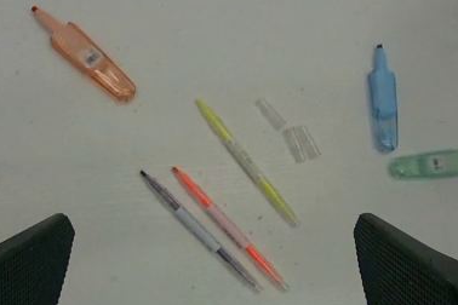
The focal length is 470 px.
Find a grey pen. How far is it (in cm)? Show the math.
Pixel: (162, 194)
Edge pixels: (140, 172), (259, 291)
Size in the image = sqrt((259 - 140)**2 + (291 - 172)**2) = 168 px
True size ~ 14.4 cm
Distance = focal length * true size / size in the image = 470 * 14.4 / 168 = 40.3 cm
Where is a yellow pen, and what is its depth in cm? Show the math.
Pixel: (244, 159)
Edge pixels: (197, 100), (295, 224)
Size in the image = sqrt((295 - 197)**2 + (224 - 100)**2) = 158 px
True size ~ 14.3 cm
Distance = focal length * true size / size in the image = 470 * 14.3 / 158 = 42.5 cm
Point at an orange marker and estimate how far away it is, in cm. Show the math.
Pixel: (72, 42)
Edge pixels: (32, 7), (133, 96)
Size in the image = sqrt((133 - 32)**2 + (96 - 7)**2) = 135 px
True size ~ 11.4 cm
Distance = focal length * true size / size in the image = 470 * 11.4 / 135 = 39.7 cm
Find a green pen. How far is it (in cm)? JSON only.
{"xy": [440, 163], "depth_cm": 46.9}
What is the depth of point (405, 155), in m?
0.470
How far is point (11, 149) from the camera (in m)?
0.379
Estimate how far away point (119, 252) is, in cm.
38.5
